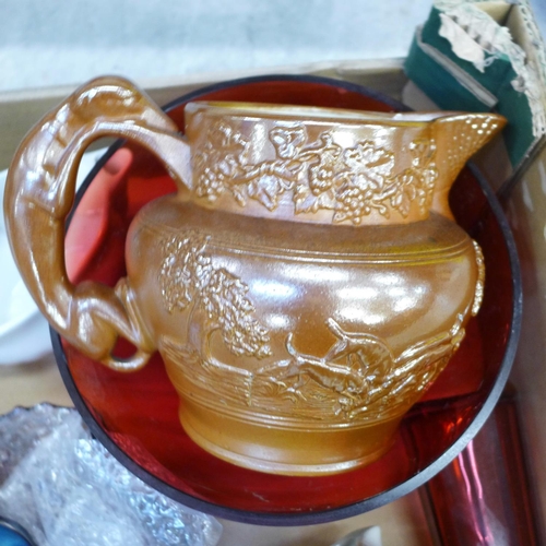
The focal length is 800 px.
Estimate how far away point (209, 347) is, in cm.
30.2
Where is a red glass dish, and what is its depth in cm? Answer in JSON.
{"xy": [154, 398], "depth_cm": 41.6}
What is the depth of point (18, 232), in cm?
31.5
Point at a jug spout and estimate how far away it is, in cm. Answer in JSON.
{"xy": [459, 149], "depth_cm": 31.8}
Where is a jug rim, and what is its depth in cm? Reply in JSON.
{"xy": [316, 114], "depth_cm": 30.1}
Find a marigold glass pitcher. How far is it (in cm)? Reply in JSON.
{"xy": [266, 265], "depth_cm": 28.8}
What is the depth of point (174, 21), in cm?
53.3
